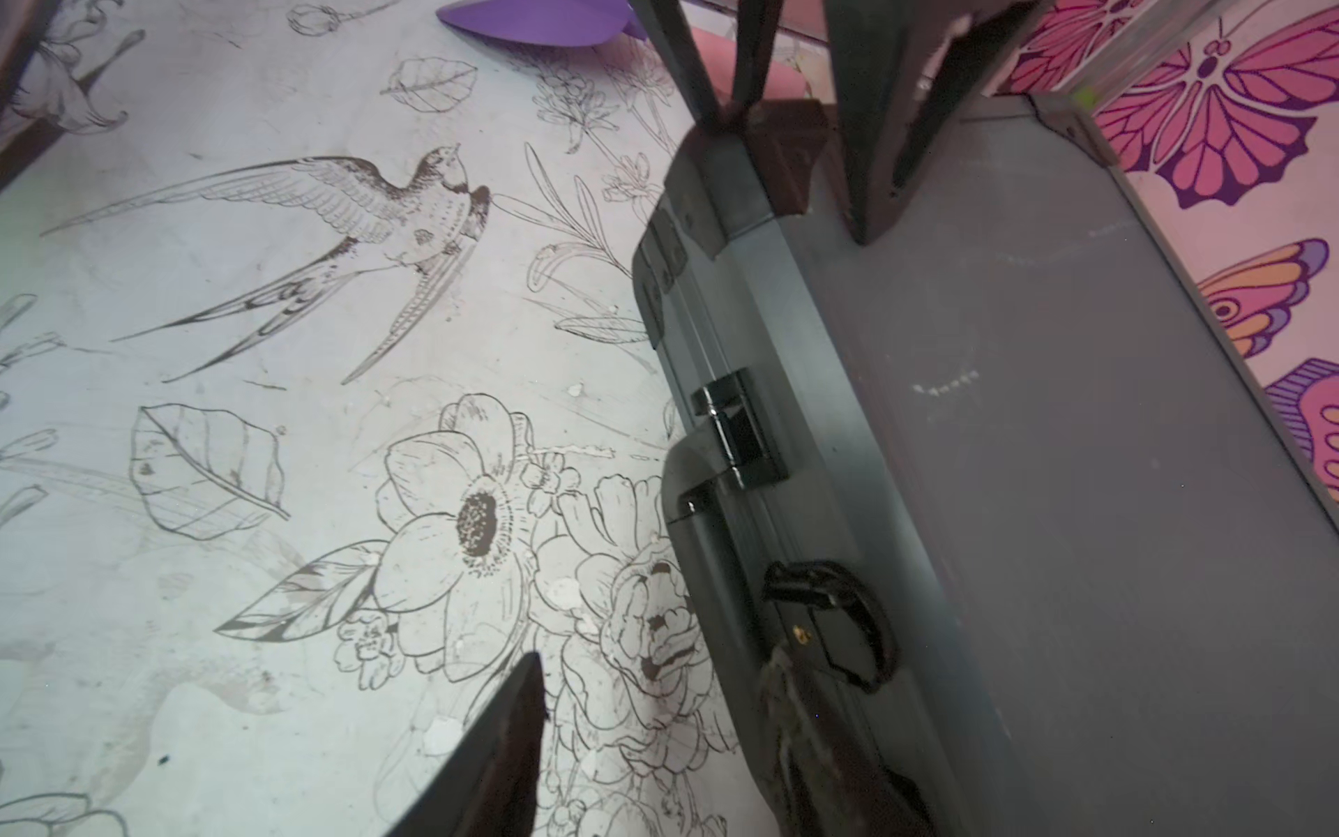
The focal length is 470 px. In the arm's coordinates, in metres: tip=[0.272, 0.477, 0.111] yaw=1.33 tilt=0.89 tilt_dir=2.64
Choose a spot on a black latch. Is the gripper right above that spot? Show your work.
Black latch: at (844, 612)
Spot straight below the gripper: (582, 648)
Error right in the picture ≈ 0.057 m
Error up in the picture ≈ 0.012 m
Picture right, in the arm's axes = (cos(yaw), sin(yaw)) = (cos(1.33), sin(1.33)) = (0.238, 0.971)
Picture up, in the arm's axes = (-sin(yaw), cos(yaw)) = (-0.971, 0.238)
Move = error right * picture right + error up * picture up = 0.057 * (0.238, 0.971) + 0.012 * (-0.971, 0.238) = (0.002, 0.058) m
Goal = tip + move = (0.272, 0.477) + (0.002, 0.058) = (0.274, 0.535) m
Distance to move = sqrt(0.002^2 + 0.058^2) = 0.058 m
Lined up (within 0.02 m)? 0.058 >= 0.02, so no
